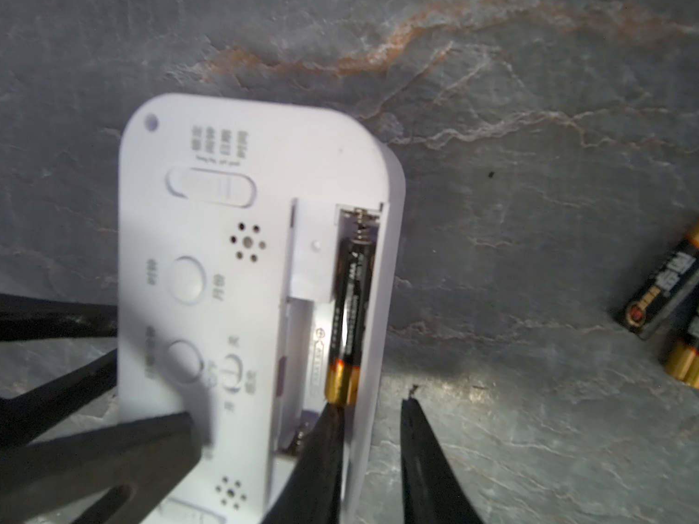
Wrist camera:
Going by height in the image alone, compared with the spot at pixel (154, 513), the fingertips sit higher.
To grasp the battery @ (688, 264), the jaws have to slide right.
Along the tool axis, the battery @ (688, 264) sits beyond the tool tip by 0.9 in.
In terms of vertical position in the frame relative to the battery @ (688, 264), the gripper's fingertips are further down.
